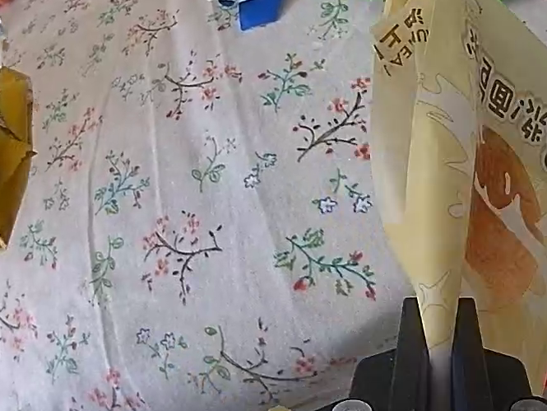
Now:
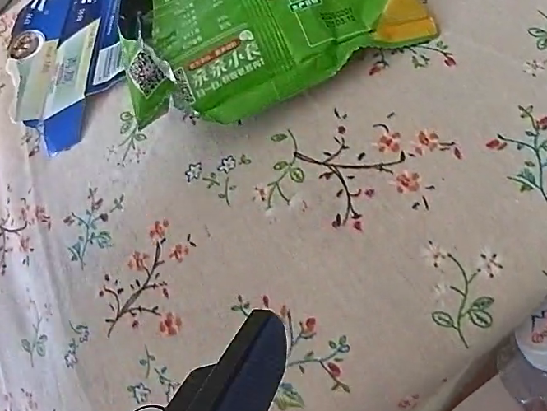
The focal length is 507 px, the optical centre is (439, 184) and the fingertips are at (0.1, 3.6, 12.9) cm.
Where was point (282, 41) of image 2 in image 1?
out of view
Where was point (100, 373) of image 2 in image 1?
[284, 191]
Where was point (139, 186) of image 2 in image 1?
[342, 53]
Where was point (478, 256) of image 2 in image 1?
out of view
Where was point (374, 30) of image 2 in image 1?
out of view
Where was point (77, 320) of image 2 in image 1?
[265, 150]
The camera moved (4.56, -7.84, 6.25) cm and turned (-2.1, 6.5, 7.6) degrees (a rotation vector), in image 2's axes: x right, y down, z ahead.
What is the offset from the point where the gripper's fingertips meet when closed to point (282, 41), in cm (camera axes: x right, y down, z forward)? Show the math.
In image 1: out of view, so can't triangulate
Estimated depth ≈ 21.0 cm
Right of the camera ≈ -6.9 cm
Down from the camera ≈ -6.3 cm
Offset = (right, down, depth) - fingertips = (-6.9, -6.3, 21.0) - (0.1, 3.6, 12.9) = (-7.0, -9.9, 8.1) cm
If I closed now, would that point be between the fingertips? no
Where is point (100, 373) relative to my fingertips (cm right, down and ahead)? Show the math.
In image 1: (284, 191)
Lens distortion: too large to triangulate
Estimated depth ≈ 18.0 cm
Right of the camera ≈ -15.3 cm
Down from the camera ≈ 8.5 cm
Offset = (right, down, depth) - fingertips = (-15.3, 8.5, 18.0) - (0.1, 3.6, 12.9) = (-15.4, 4.9, 5.1) cm
If I closed now, would that point be between the fingertips? no
